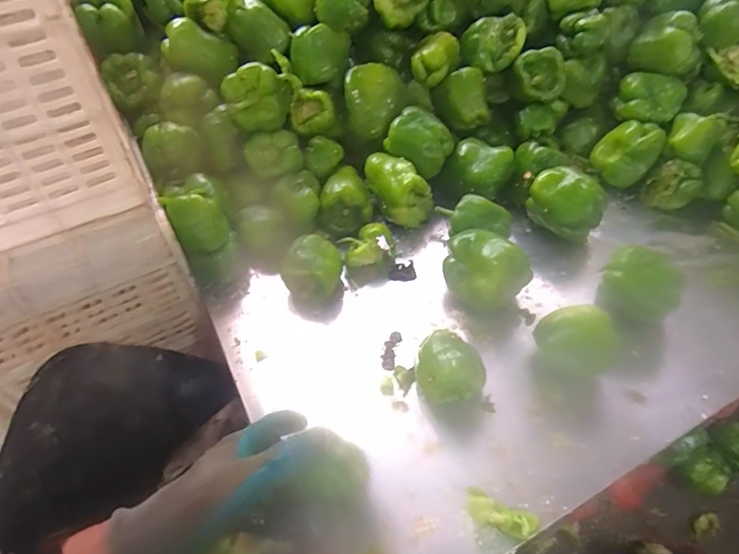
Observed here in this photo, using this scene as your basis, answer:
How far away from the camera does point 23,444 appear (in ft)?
1.373

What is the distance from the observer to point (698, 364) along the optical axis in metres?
0.554

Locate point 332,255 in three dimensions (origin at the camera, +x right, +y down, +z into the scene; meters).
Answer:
(-0.049, -0.028, 0.613)

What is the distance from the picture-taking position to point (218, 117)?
25.88 inches

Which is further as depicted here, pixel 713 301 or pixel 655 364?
pixel 713 301

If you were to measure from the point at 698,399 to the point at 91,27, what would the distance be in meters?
0.892

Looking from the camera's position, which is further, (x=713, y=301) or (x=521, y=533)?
(x=713, y=301)

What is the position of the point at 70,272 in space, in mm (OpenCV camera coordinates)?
(-347, -5, 539)

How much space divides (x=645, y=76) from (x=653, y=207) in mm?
202

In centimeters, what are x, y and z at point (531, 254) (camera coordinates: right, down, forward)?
(23.6, -3.2, 67.6)

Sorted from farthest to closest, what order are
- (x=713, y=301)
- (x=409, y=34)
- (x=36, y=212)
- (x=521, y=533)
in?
(x=409, y=34) > (x=713, y=301) > (x=36, y=212) > (x=521, y=533)

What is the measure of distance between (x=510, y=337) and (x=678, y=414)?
0.631 ft

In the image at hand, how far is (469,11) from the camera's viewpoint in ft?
2.349

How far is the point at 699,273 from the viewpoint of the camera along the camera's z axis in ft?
2.154

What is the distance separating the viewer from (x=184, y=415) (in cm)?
55.6

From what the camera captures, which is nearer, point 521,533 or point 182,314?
point 521,533

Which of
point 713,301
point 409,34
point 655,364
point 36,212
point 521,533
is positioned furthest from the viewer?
point 409,34

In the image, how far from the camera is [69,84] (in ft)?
1.410

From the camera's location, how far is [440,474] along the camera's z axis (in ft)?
1.578

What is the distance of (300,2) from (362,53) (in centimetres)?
11.5

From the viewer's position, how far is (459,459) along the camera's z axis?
491 millimetres

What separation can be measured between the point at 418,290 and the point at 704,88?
1.826 ft

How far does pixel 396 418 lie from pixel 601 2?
708mm
